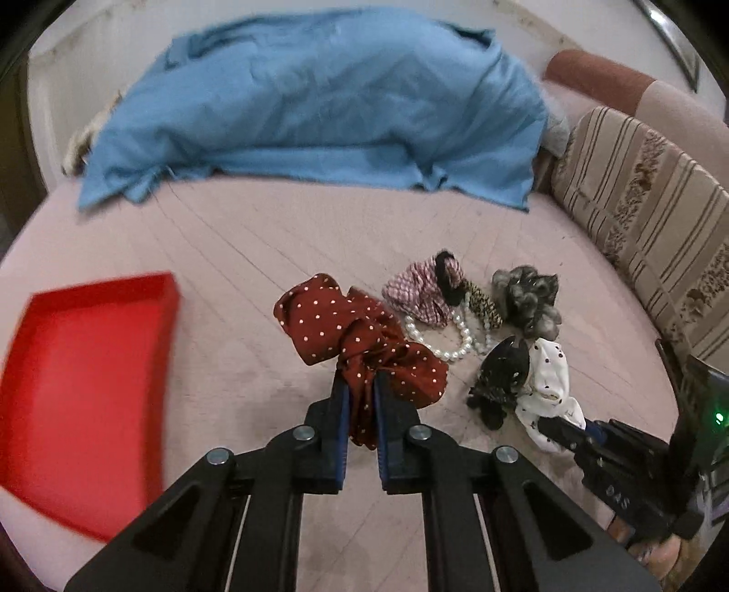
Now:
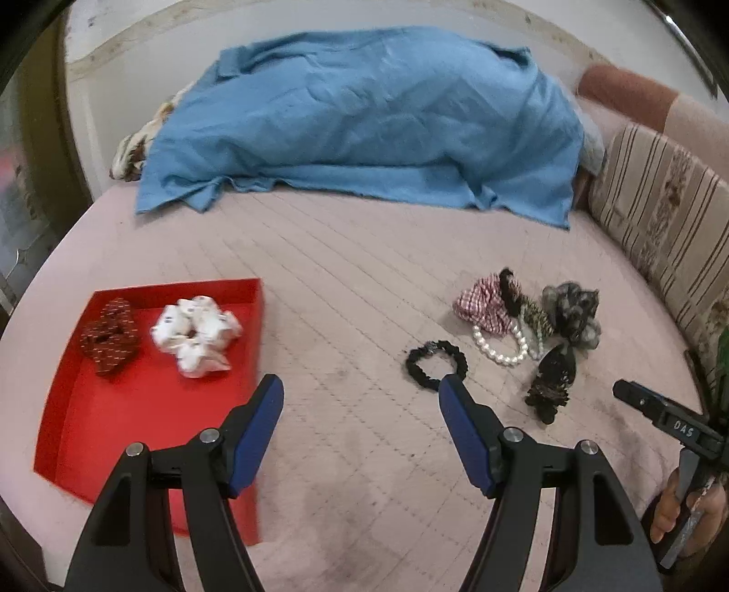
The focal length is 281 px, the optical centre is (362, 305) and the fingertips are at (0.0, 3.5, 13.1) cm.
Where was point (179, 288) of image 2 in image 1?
[101, 285]
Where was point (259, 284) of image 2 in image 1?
[171, 278]
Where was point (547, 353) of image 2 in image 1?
[496, 347]
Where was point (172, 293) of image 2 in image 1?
[94, 291]
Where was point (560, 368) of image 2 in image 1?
[509, 364]
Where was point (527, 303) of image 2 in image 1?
[470, 289]
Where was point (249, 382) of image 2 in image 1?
[157, 385]
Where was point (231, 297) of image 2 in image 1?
[147, 292]
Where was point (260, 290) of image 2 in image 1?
[173, 284]
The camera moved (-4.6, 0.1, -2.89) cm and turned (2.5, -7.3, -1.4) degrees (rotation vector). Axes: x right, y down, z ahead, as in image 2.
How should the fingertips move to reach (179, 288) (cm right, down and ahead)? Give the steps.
Same point in image 1: (101, 285)
Lens distortion: too large to triangulate
Depth by eye ≈ 25.7 cm
Right of the camera ≈ -19.8 cm
Down from the camera ≈ -1.9 cm
Offset = (right, down, depth) - fingertips = (-19.8, -1.9, 25.7) - (0.0, 3.5, 13.1) = (-19.8, -5.4, 12.6) cm
Would closing now pinch that exact spot? no
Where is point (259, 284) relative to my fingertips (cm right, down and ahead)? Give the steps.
Same point in image 1: (171, 278)
Lens distortion: too large to triangulate
Depth by eye ≈ 26.2 cm
Right of the camera ≈ -10.1 cm
Down from the camera ≈ -2.0 cm
Offset = (right, down, depth) - fingertips = (-10.1, -2.0, 26.2) - (0.0, 3.5, 13.1) = (-10.1, -5.5, 13.1) cm
Would closing now pinch that exact spot? no
